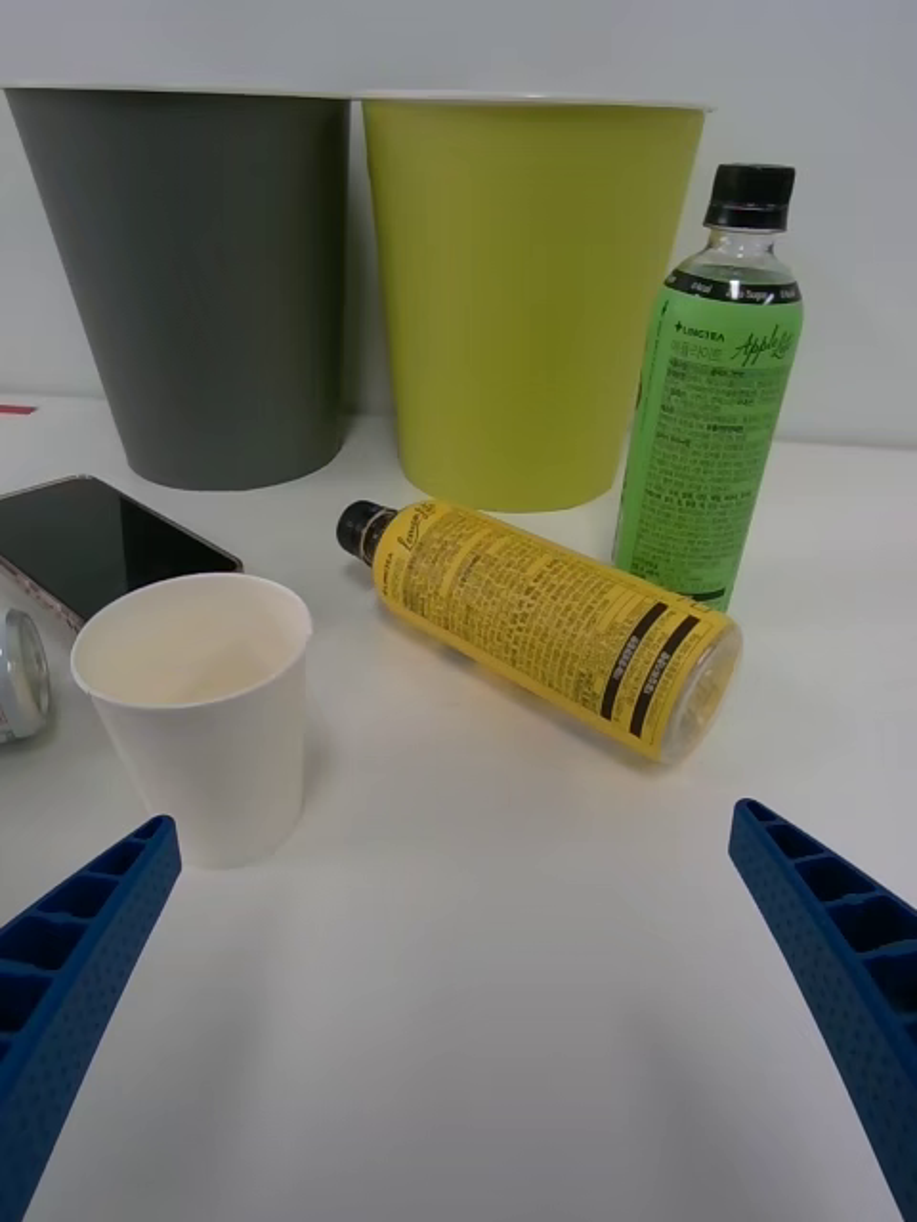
How wide do my fingers need to spread to hold the white paper cup in centimeters? Answer in JSON.
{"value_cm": 6.5}

Measured side to side, is the yellow bottle located at <545, 623> larger than 13 centimeters? Answer in JSON.
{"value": false}

If you stretched a string from the gray bin located at <203, 289> straight to the yellow bottle located at <545, 623>, how long would it be in centimeters? Answer in JSON.
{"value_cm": 29.3}

How wide should I open the fingers to get around the gray bin located at <203, 289> in centimeters? Answer in JSON.
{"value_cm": 16.7}

I'm curious how long the white paper cup is. Use centimeters. Answer in JSON.
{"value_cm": 9.8}

Checking: how far is the yellow bottle located at <545, 623> from my camera right now in centimeters? Answer in JSON.
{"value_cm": 29.6}

